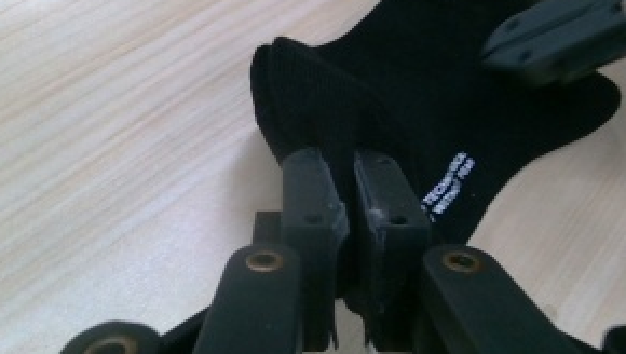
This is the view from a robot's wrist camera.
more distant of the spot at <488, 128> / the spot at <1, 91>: spot at <488, 128>
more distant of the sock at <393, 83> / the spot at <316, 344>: sock at <393, 83>
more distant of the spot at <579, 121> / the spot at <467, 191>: spot at <579, 121>
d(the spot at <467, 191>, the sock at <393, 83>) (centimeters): 4.9
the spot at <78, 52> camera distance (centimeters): 16.1
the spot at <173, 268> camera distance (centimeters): 14.3
